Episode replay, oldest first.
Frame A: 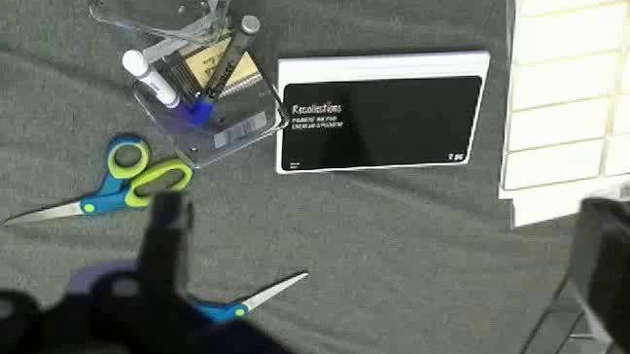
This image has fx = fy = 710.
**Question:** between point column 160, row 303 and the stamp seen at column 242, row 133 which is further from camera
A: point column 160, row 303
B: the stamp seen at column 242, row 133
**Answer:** B

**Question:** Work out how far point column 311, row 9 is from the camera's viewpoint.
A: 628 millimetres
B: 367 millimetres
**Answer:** A

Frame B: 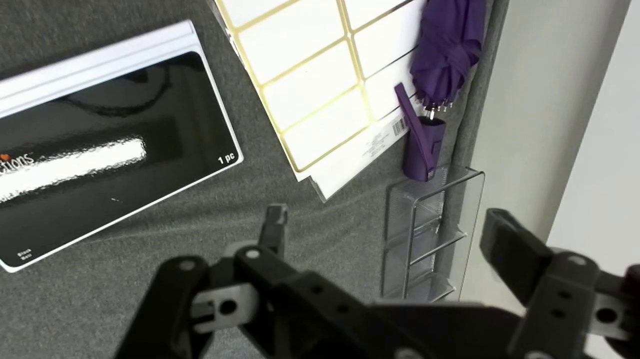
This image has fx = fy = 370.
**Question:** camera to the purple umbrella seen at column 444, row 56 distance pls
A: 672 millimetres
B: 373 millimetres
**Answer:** B

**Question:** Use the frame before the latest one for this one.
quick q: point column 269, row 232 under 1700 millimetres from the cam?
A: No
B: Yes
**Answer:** B

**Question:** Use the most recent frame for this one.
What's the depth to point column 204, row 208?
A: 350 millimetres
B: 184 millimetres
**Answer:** A

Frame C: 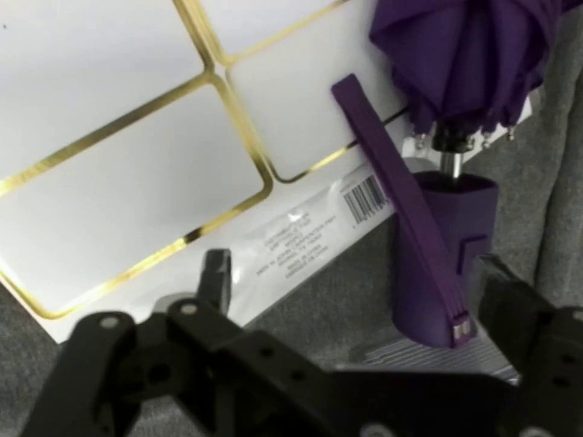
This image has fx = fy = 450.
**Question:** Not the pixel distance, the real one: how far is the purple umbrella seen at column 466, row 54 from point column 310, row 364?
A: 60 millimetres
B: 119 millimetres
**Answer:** B

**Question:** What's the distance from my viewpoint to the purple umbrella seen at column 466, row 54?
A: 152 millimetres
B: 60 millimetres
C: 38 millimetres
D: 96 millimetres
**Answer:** A

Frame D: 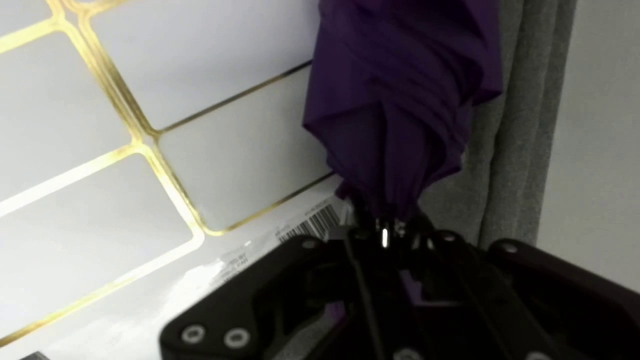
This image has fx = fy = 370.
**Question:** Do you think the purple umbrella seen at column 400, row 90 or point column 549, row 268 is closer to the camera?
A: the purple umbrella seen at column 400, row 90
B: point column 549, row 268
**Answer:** B

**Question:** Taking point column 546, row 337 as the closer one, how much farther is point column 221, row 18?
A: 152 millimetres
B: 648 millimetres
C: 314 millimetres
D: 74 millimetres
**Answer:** D

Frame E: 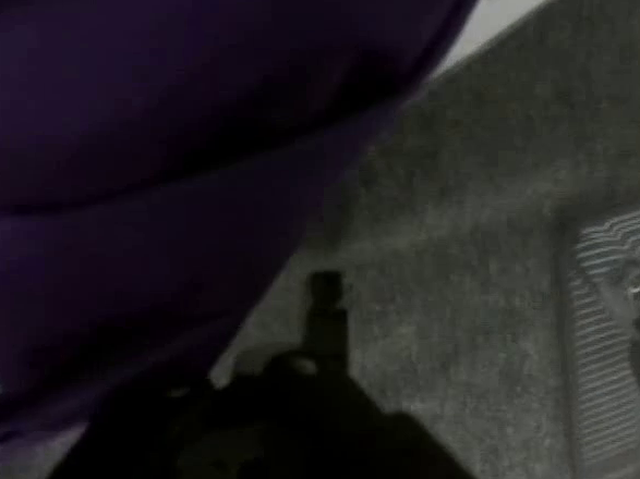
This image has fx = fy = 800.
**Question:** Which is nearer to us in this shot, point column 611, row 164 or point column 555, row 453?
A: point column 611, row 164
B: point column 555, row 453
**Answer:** A

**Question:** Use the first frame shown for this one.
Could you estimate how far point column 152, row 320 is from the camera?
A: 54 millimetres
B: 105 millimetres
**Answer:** B

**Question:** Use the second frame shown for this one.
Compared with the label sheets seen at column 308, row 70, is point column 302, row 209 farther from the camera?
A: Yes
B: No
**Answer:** A

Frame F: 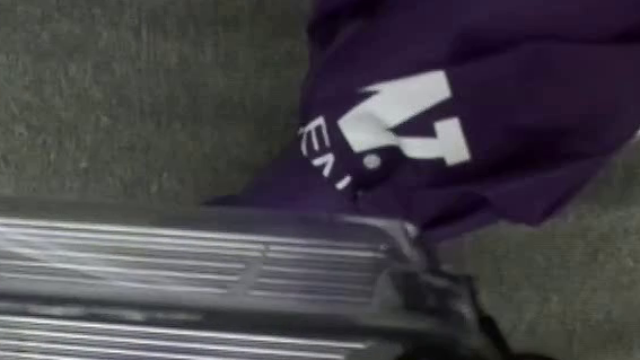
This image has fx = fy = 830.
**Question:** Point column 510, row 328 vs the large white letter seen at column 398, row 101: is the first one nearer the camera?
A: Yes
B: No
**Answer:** B

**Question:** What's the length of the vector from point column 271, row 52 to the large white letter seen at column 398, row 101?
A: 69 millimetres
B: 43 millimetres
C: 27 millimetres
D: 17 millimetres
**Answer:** A

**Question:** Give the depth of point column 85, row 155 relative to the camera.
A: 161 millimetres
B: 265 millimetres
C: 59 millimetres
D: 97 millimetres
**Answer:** B

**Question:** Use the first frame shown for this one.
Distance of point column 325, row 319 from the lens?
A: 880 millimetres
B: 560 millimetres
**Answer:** A

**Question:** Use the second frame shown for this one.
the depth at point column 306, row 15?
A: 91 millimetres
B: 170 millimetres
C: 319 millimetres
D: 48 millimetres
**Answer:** C

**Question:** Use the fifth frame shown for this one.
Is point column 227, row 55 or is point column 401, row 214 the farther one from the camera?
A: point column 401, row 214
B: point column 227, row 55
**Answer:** A

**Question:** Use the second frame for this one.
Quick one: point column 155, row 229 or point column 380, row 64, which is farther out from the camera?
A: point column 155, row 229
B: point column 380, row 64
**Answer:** B

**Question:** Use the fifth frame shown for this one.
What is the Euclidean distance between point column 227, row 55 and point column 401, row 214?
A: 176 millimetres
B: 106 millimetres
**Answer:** B

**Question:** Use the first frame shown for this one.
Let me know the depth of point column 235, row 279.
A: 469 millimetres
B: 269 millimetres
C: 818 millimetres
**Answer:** C

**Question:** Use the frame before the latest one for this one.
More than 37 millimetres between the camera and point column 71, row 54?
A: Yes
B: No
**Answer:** A

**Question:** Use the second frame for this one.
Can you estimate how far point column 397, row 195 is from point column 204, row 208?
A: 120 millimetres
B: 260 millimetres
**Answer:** B

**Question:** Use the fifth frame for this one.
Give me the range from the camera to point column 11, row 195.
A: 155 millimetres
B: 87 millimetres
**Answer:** B

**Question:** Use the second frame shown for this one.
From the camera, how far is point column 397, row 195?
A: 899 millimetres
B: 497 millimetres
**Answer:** B

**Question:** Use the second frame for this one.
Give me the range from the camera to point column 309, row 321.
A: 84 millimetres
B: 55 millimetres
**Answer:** A

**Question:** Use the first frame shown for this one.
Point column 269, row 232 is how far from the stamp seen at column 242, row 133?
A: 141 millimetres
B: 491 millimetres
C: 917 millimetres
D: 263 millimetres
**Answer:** A

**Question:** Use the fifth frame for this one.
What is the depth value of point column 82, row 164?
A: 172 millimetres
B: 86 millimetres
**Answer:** B

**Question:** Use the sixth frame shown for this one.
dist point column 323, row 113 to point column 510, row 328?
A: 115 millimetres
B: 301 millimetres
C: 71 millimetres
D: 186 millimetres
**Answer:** A

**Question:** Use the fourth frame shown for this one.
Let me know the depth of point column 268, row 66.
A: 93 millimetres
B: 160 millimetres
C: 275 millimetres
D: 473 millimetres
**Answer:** B

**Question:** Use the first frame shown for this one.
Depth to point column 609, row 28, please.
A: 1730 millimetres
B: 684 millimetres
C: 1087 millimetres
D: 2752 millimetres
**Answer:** B

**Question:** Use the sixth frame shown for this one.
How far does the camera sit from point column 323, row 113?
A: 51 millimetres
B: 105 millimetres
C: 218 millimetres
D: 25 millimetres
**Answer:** C

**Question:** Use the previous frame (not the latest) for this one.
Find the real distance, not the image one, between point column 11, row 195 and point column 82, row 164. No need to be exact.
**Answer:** 9 millimetres.

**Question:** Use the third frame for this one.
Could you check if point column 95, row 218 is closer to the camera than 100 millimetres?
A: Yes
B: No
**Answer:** B

